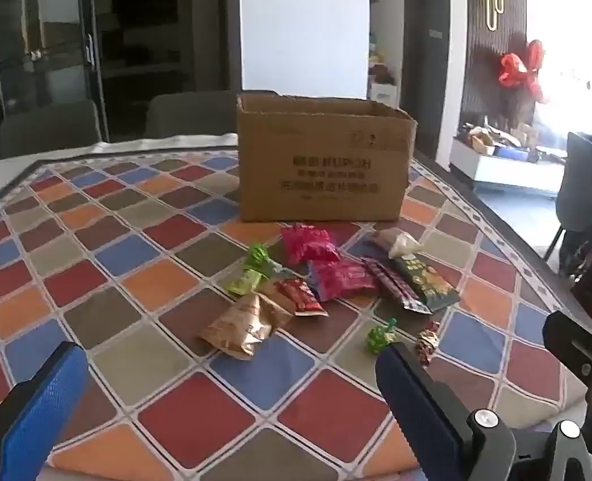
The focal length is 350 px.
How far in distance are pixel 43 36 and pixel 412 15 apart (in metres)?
3.337

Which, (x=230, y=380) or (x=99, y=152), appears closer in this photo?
(x=230, y=380)

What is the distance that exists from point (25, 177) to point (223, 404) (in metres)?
0.727

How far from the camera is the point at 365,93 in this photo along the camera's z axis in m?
1.591

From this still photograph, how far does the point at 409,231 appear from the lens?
485 mm

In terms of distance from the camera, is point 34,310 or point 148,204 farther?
point 148,204

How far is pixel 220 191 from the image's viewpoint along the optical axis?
558mm

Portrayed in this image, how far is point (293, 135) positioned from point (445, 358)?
0.300 m

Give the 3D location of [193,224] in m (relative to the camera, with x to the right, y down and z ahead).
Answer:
(-0.140, -0.023, 0.463)

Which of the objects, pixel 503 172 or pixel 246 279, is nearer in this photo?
pixel 246 279

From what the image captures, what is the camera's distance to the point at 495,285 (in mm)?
391

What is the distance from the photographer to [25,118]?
801mm

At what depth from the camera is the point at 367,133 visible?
420 millimetres

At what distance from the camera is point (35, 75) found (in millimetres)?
1335

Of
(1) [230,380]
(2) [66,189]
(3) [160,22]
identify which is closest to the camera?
(1) [230,380]

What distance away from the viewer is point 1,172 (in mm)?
652

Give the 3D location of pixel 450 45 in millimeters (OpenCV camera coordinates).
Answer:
(1349, -1576, 2364)

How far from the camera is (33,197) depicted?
52.1 centimetres

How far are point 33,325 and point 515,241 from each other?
26.05 inches

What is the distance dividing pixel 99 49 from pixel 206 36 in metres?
0.550

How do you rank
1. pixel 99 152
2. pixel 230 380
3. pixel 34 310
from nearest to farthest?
pixel 230 380 < pixel 34 310 < pixel 99 152

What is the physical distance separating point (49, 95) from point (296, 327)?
6.256 ft

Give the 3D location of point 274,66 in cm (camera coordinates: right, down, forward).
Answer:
(-6.9, -79.1, 145.7)
